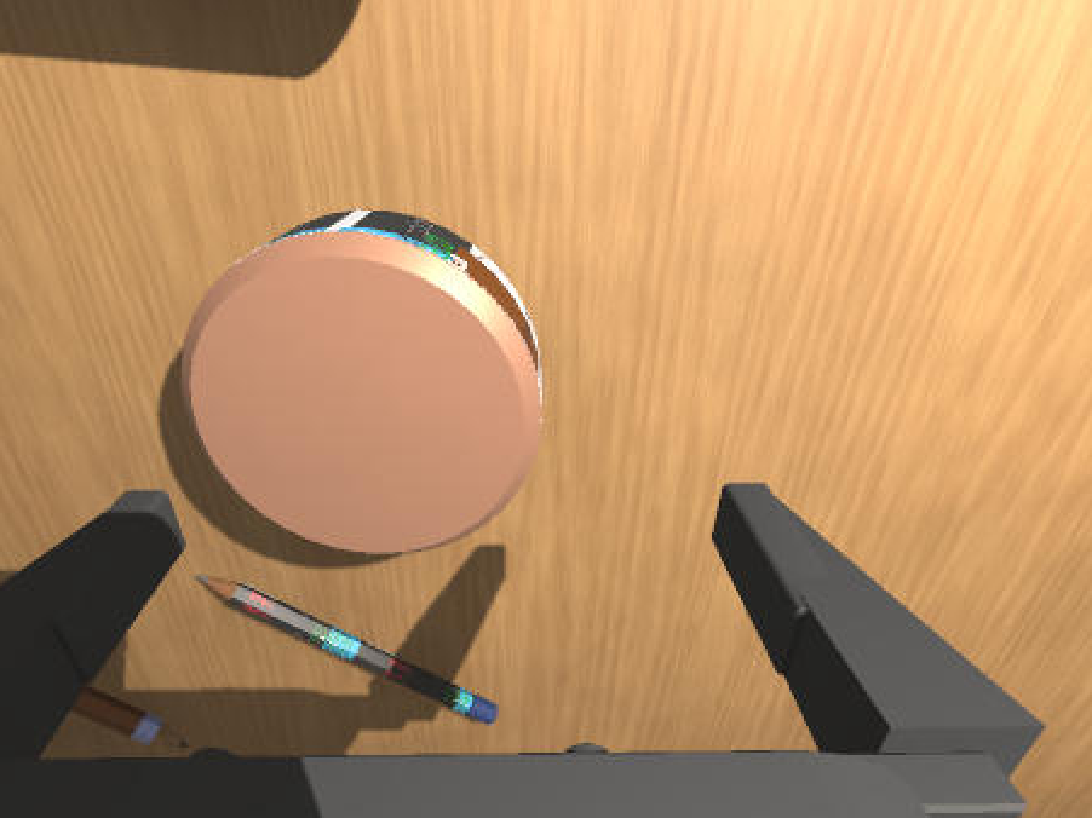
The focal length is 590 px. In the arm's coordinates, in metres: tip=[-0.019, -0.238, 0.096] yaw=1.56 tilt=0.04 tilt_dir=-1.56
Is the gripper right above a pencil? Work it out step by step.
Pencil: at (352, 649)
Where the gripper would land: (465, 419)
Offset right in the picture ≈ -0.049 m
Offset up in the picture ≈ -0.113 m
Picture right, in the arm's axes = (cos(yaw), sin(yaw)) = (cos(1.56), sin(1.56)) = (0.011, 1.000)
Picture up, in the arm's axes = (-sin(yaw), cos(yaw)) = (-1.000, 0.011)
Move = offset right · picture right + offset up · picture up = -0.049 · (0.011, 1.000) + (-0.113) · (-1.000, 0.011) = (0.112, -0.050) m
Goal = tip + move = (-0.019, -0.238) + (0.112, -0.050) = (0.093, -0.288) m
Distance to move = √(0.112² + (-0.050)²) = 0.123 m
Lined up (within 0.02 m)? 0.123 ≥ 0.02, so no
